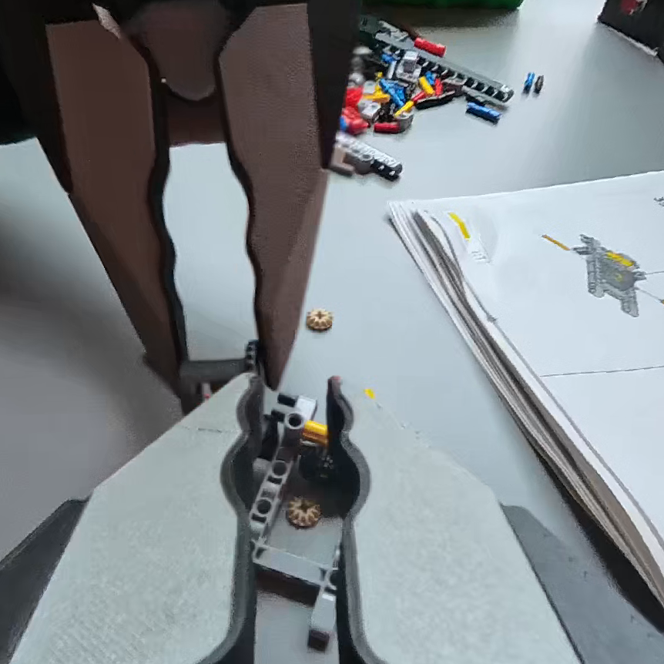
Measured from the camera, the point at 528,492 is 24cm away.
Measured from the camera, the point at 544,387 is 26cm away.
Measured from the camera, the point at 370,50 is 50cm away.
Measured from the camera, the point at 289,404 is 25cm away.
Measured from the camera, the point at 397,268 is 33cm away.
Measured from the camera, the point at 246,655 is 7cm away.
